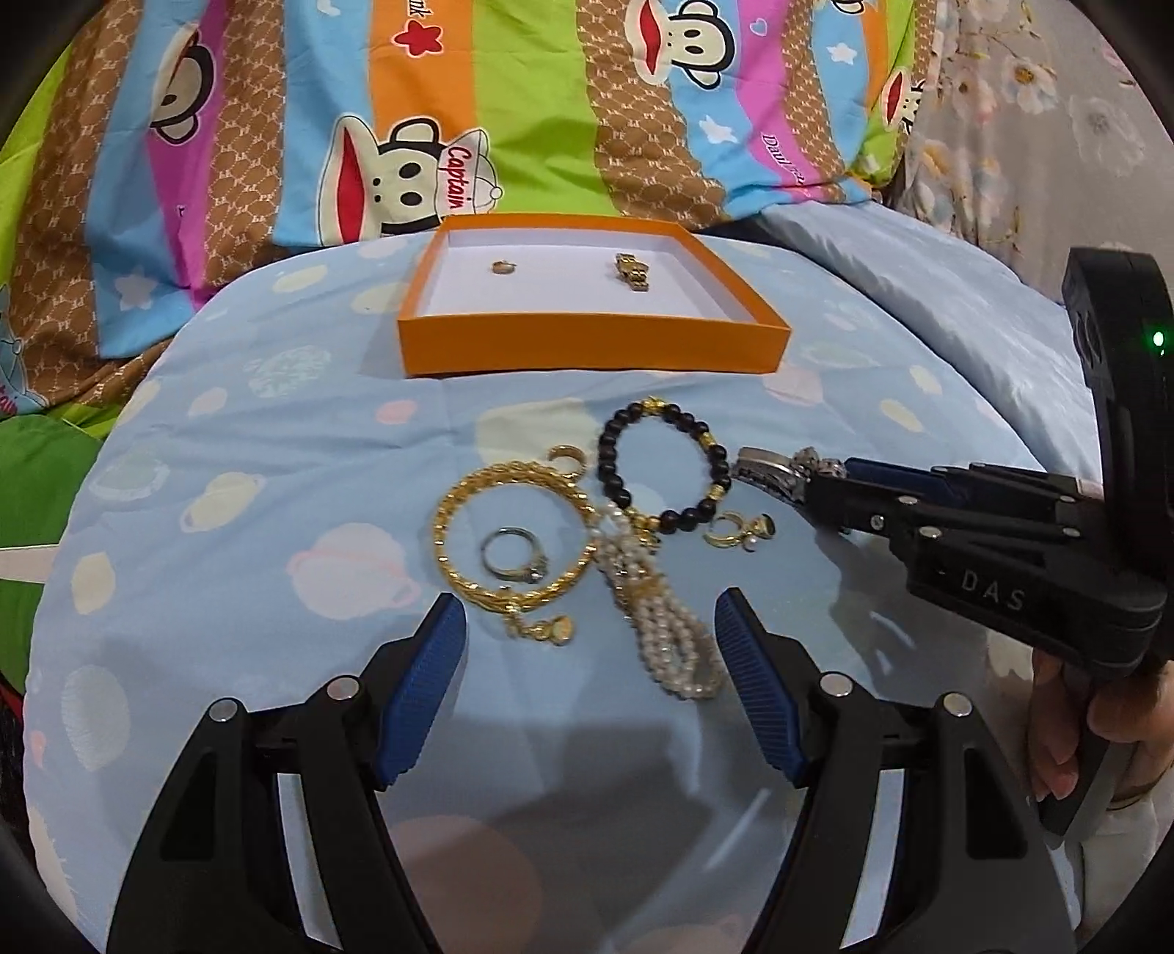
Considering only the image's vertical axis, to reach the jewelry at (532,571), which way does the orange box at (467,319) need to move?
=> down
Would you say the jewelry is narrower than 4 cm?
=> yep
